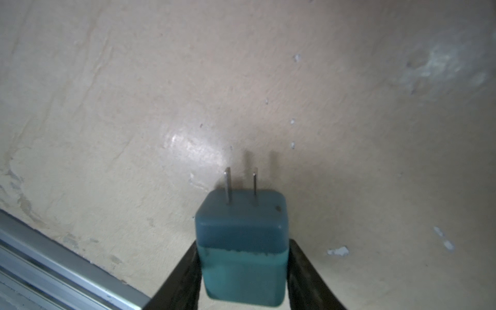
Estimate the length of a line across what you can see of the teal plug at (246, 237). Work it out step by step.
Real size ≈ 3.9 cm
Opposite edges: (196, 237), (288, 237)
Size in the image = 288 − 196 = 92 px
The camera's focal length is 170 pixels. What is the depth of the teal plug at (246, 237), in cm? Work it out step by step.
Depth = focal length × real size ÷ size in the image = 170 × 3.9 ÷ 92 = 7.2 cm
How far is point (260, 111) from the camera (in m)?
0.085
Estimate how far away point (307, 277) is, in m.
0.068
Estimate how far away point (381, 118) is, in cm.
7.8
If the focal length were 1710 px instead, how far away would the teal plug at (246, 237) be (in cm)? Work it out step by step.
Depth = focal length × real size ÷ size in the image = 1710 × 3.9 ÷ 92 = 72.5 cm
